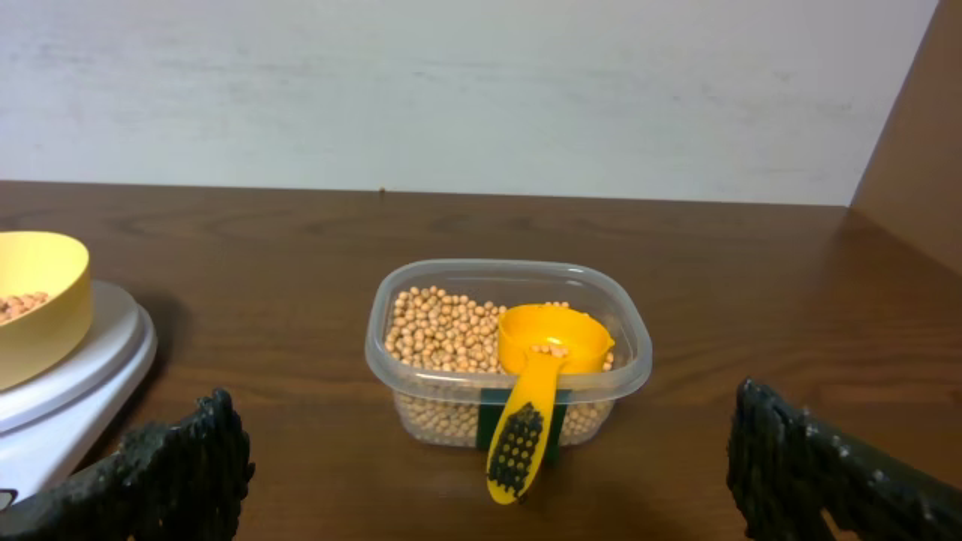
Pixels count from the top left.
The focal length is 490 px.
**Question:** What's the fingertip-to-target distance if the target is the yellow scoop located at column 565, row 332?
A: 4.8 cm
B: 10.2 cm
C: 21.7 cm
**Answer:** C

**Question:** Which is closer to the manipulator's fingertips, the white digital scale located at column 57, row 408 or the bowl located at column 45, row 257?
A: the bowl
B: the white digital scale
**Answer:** B

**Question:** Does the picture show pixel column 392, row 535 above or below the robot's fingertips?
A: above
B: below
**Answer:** B

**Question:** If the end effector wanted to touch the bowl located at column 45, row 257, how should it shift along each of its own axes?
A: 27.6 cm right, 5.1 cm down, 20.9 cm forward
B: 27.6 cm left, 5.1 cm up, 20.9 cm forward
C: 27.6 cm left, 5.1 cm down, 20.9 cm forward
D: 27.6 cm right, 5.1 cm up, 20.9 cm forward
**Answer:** C

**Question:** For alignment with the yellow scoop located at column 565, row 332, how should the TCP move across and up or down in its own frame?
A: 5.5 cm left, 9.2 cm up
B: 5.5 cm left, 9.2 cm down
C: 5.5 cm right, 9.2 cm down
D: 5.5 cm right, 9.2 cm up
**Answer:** C

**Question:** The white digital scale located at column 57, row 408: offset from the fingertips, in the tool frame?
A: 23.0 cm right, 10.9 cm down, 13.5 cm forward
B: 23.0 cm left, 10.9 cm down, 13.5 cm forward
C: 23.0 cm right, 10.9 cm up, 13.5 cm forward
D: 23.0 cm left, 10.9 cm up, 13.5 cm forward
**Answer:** B

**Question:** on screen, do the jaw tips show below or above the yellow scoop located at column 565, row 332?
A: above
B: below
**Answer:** B

